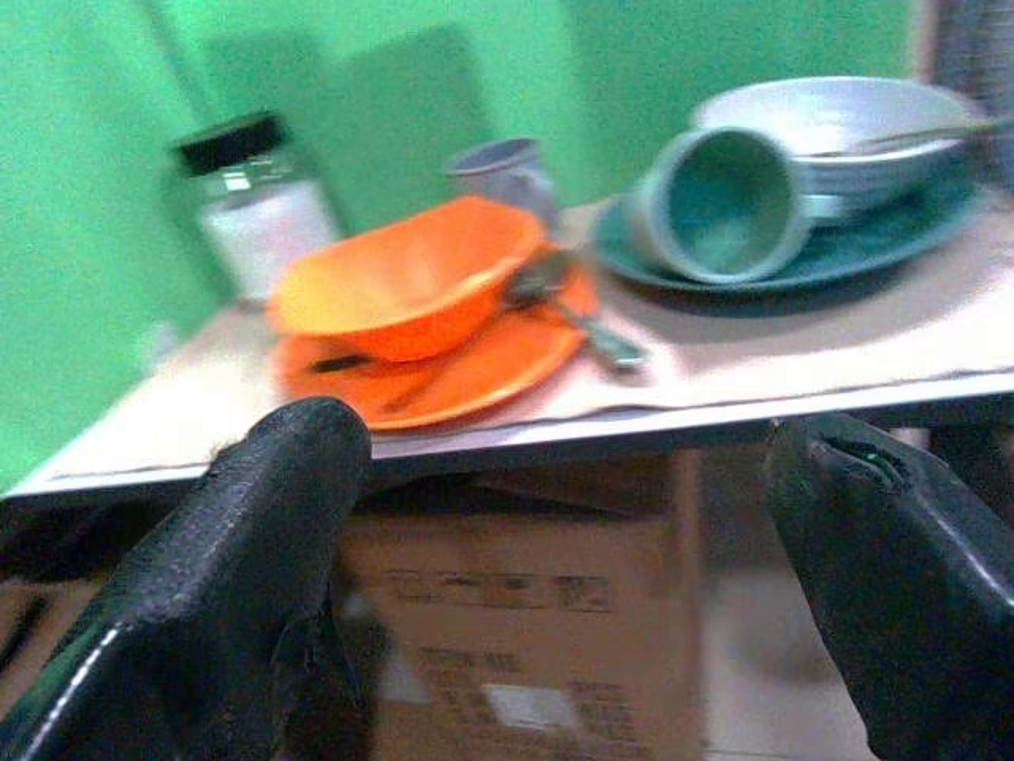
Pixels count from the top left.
Prompt: Tell me how wide the mug near 723,210 is.
A) 0.171 m
B) 0.088 m
Response: B

Prompt: Which one is more in the foreground, the spoon near 979,126 or the white bowl near 815,114?
A) the white bowl
B) the spoon
Response: B

